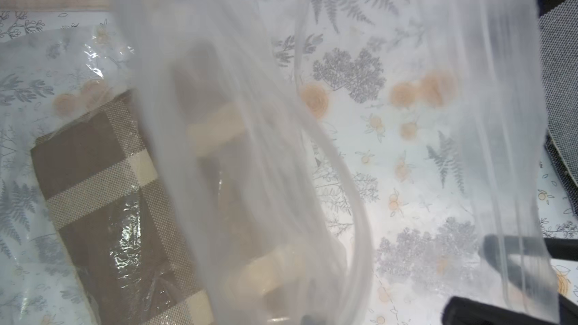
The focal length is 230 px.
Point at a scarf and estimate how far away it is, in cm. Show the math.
Pixel: (94, 191)
Edges: (79, 275), (182, 236)
Span in pixels = √((182 - 79)² + (275 - 236)²) = 110 px
Real span ≈ 11.7 cm
Distance = focal length · real span / span in pixels = 230 · 11.7 / 110 = 24.5 cm
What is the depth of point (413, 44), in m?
0.266
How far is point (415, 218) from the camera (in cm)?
26.0
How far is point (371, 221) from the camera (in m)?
0.261
